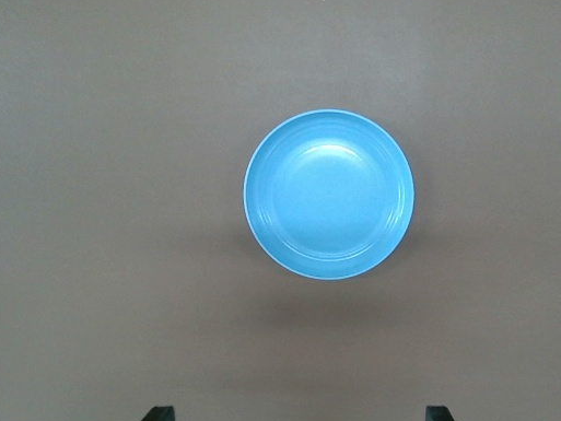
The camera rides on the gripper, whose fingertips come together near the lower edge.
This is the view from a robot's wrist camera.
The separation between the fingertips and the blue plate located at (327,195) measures thirty-seven centimetres.
